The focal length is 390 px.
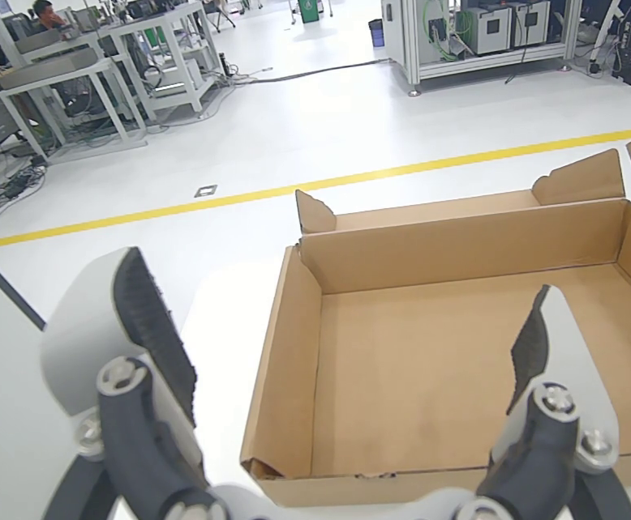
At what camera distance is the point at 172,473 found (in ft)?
0.22

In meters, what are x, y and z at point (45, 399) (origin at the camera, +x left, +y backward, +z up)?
(0.350, -0.501, -0.181)

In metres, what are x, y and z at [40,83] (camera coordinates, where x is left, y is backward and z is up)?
(2.169, -3.086, 1.392)

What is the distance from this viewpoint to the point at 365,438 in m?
0.28

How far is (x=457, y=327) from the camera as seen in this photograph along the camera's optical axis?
33.6 centimetres

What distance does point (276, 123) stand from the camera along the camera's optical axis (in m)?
2.96

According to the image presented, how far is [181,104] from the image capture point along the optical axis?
3.60 metres

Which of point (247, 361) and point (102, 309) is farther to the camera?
point (247, 361)

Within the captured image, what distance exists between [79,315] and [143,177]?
2.95m

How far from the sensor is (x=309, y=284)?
0.38 m

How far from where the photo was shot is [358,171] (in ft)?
7.09

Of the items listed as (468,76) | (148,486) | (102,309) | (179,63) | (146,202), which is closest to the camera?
(148,486)

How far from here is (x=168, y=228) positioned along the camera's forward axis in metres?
2.12

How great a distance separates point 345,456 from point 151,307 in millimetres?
213

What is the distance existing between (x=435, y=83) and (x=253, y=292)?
302.5 centimetres

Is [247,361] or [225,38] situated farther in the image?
[225,38]

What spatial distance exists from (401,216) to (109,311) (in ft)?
1.75

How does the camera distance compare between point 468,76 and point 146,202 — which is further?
point 468,76

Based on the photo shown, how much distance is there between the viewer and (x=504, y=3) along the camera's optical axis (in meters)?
2.65

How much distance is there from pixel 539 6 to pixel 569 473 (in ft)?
11.15

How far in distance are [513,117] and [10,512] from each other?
2658 millimetres

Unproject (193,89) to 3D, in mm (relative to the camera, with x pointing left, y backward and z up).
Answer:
(1052, -3391, 1471)

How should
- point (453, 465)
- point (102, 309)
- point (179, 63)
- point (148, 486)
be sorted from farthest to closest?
1. point (179, 63)
2. point (453, 465)
3. point (102, 309)
4. point (148, 486)
